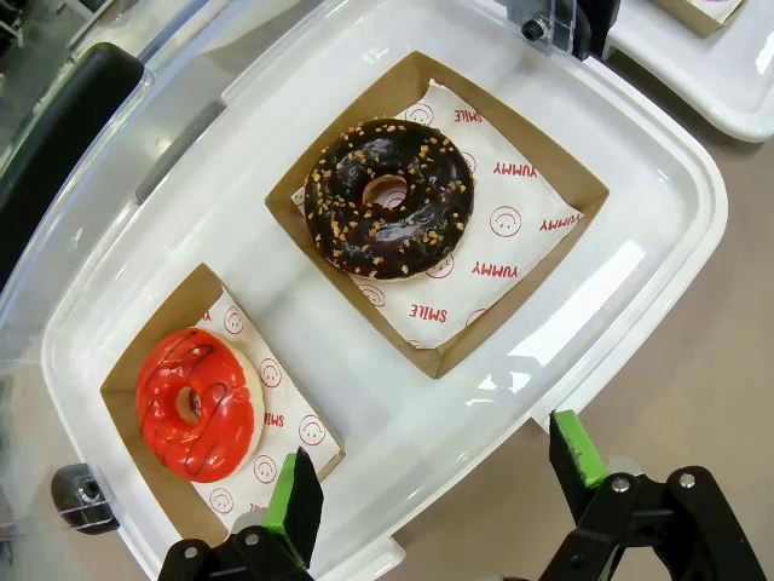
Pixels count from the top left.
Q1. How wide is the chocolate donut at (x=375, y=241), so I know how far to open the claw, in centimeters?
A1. About 8.8 centimeters, judging by the image.

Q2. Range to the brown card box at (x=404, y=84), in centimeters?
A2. Roughly 23.8 centimeters.

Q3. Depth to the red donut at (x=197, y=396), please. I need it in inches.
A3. That's 9.5 inches.

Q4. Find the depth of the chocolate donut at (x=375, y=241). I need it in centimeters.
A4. I'd say 21.3 centimeters.

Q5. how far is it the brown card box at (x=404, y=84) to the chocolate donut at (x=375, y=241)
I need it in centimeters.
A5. Roughly 10.2 centimeters.

